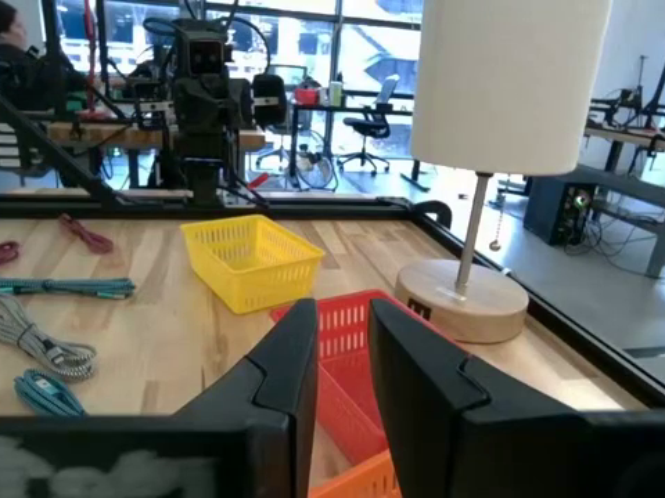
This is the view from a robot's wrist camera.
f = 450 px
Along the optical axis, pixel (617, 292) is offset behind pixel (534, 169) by 240 cm.
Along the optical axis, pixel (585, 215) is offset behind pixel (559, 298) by 85 cm.
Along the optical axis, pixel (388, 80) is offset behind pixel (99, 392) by 414 cm.
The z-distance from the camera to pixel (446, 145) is 40 cm.
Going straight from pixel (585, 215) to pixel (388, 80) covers 219 cm.
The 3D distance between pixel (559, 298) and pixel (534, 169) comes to 254 cm.
